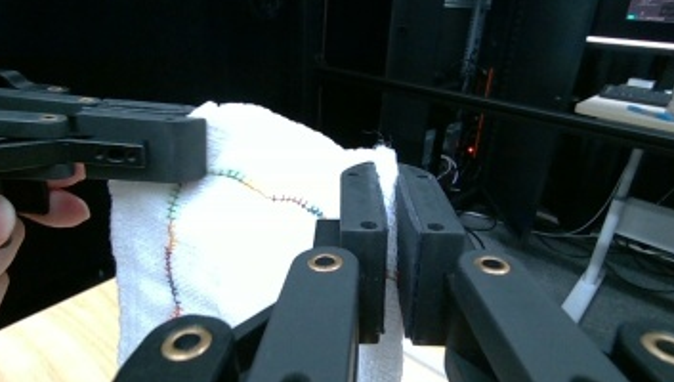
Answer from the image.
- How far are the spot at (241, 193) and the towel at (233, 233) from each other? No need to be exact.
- 15 millimeters
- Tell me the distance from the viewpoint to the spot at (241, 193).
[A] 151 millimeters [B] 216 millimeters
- A
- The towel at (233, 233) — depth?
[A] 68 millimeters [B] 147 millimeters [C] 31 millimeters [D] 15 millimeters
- B
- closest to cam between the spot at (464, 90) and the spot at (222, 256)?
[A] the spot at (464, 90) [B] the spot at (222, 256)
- B
